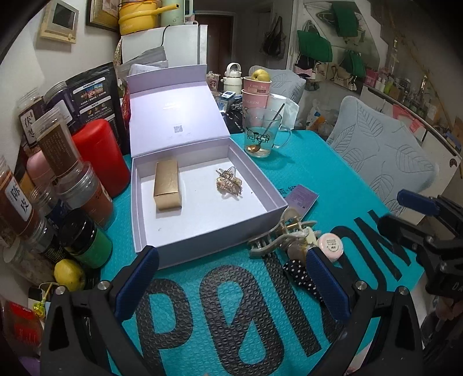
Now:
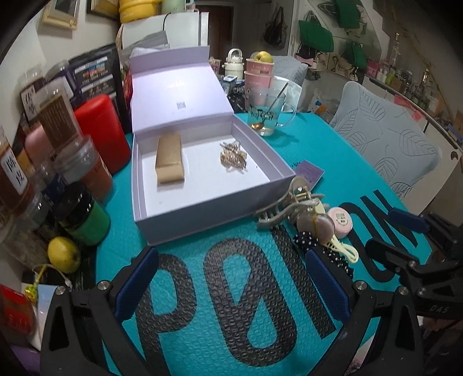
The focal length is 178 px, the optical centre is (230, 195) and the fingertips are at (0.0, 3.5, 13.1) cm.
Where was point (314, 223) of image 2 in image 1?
[304, 253]
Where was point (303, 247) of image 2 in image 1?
[293, 274]
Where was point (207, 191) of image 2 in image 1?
[204, 218]
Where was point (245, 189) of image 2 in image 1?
[239, 222]
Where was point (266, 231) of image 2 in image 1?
[258, 258]
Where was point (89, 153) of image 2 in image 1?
[90, 181]
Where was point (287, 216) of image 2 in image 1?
[279, 244]
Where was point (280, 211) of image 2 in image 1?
[272, 241]
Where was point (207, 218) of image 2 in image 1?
[203, 248]
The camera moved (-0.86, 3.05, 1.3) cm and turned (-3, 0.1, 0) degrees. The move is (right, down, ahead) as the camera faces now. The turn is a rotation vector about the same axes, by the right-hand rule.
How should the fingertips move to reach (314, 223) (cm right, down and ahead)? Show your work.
Match in image 1: (304, 253)
Lens distortion: too large to triangulate
Estimated depth ≈ 20.6 cm
Right of the camera ≈ 10.7 cm
Down from the camera ≈ 3.6 cm
From the fingertips = (right, down, depth) − fingertips = (10.7, 3.6, 20.6) − (0.0, 3.5, 13.1) = (10.7, 0.1, 7.5) cm
Between the fingers? no
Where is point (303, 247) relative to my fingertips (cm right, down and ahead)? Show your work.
Match in image 1: (293, 274)
Lens distortion: too large to triangulate
Estimated depth ≈ 21.0 cm
Right of the camera ≈ 9.5 cm
Down from the camera ≈ 6.7 cm
From the fingertips = (right, down, depth) − fingertips = (9.5, 6.7, 21.0) − (0.0, 3.5, 13.1) = (9.5, 3.2, 7.9) cm
Between the fingers? no
